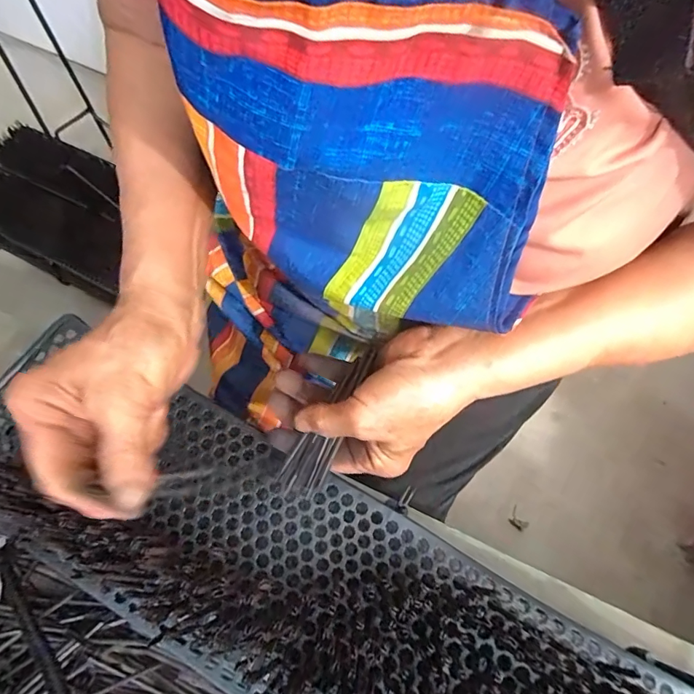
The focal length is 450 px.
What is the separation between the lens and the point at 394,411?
9.69 inches

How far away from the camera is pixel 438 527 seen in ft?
1.227

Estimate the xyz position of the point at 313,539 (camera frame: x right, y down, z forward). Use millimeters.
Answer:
(-23, 130, 293)

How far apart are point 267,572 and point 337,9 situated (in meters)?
0.292

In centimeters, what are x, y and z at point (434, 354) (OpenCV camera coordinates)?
(5.0, 0.5, 25.3)

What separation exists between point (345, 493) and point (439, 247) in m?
0.177

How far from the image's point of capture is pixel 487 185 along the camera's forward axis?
0.669 ft

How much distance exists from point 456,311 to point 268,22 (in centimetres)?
14.7

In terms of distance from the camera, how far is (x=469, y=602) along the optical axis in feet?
0.898

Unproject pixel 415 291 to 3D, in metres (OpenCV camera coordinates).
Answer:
(0.037, -0.030, 0.246)

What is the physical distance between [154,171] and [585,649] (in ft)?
1.281

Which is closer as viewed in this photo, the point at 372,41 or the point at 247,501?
the point at 372,41

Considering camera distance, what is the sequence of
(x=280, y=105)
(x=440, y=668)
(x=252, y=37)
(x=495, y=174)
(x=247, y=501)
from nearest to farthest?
(x=252, y=37) → (x=280, y=105) → (x=495, y=174) → (x=440, y=668) → (x=247, y=501)

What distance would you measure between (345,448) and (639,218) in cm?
20.9

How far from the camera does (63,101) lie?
1.278m

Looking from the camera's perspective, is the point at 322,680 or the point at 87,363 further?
the point at 322,680

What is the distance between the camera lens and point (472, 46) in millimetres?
162

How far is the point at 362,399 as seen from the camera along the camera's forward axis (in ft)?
0.837

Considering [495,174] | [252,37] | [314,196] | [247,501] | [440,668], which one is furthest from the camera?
[247,501]

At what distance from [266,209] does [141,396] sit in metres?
0.124

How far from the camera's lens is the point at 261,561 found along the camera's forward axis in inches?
11.27

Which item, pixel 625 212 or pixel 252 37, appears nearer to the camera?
pixel 252 37

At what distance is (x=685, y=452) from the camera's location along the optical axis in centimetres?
92.3
